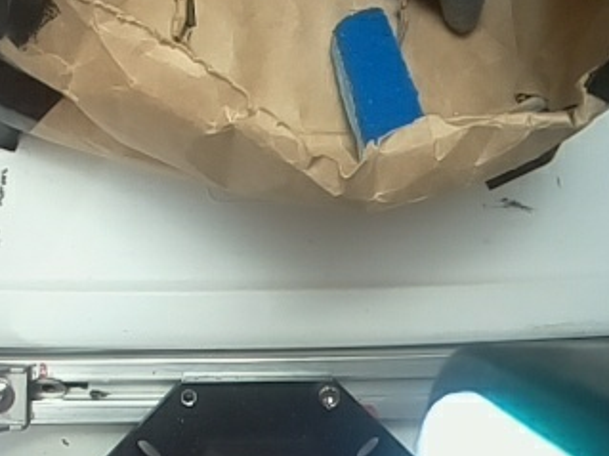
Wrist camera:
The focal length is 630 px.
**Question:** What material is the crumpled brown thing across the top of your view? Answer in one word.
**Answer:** Paper

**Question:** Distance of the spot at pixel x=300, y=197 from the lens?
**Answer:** About 17.9 cm.

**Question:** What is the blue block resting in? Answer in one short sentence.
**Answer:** The blue block is in the crumpled brown paper.

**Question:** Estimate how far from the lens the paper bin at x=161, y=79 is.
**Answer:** About 16.3 cm.

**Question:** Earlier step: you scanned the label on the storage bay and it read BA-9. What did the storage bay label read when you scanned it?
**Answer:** It read BA-9.

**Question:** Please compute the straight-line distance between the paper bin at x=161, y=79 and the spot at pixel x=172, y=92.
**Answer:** About 0.5 cm.

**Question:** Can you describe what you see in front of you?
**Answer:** Crumpled brown paper spreads across the top of the view, with a blue block and a few partly visible items in it. Below it is a plain white surface. A metal rail and a black plate with screws run along the bottom, beside a dark, shiny rounded shape at the lower right.

